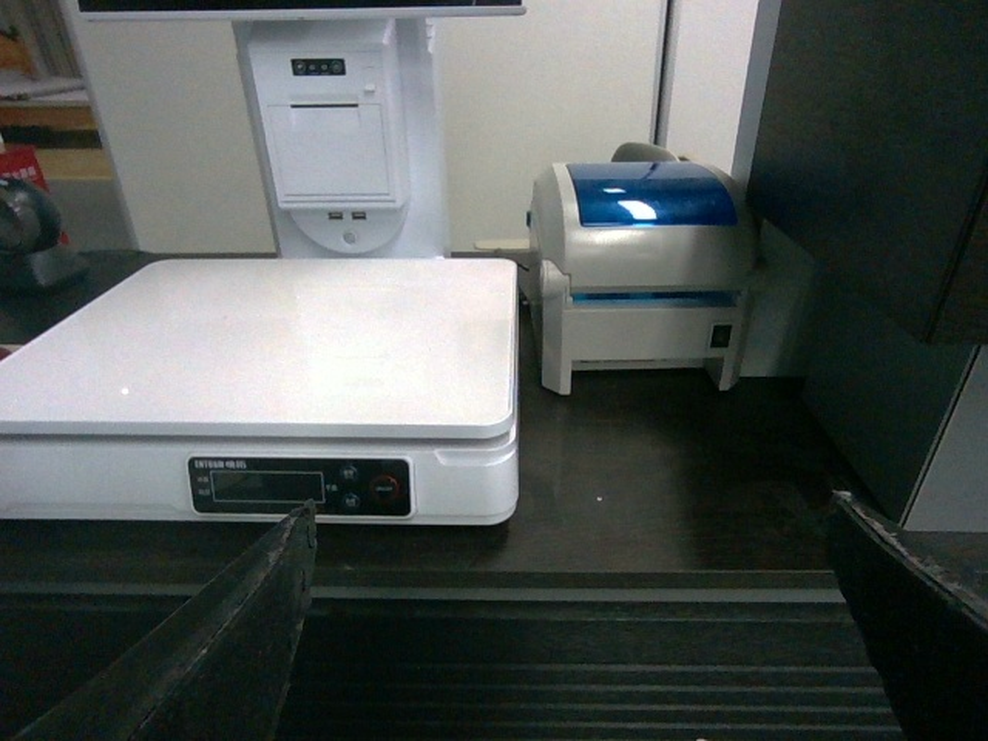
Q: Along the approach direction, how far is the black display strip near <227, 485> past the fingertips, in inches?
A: 8.2 inches
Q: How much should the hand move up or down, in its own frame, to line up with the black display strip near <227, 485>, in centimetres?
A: down by 16.5 centimetres
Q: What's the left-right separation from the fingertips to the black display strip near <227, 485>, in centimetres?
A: left by 17.7 centimetres
